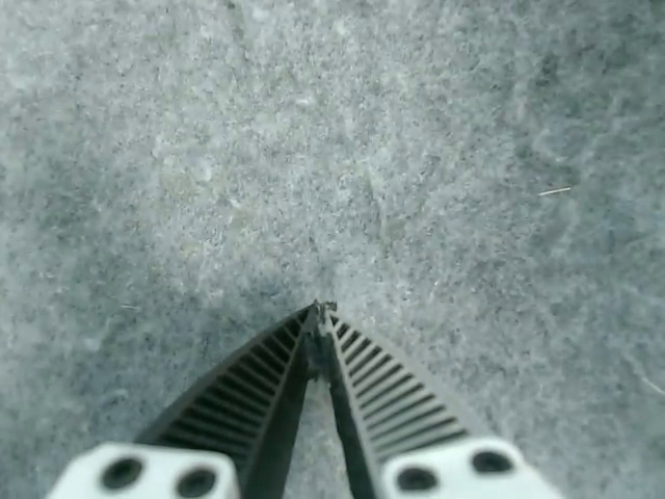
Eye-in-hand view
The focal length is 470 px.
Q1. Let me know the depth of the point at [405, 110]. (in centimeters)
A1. about 15.0 centimeters

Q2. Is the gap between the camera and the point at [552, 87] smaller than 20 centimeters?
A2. yes

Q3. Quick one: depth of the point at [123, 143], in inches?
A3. about 6.4 inches

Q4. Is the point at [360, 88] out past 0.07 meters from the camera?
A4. yes

